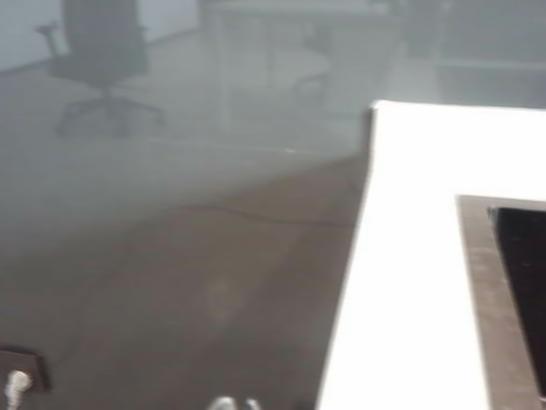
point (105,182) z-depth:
71 cm.
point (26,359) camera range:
89 cm.
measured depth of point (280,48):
58 cm.
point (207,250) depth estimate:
72 cm.
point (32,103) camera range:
69 cm.
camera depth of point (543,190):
50 cm.
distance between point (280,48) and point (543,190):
31 cm.
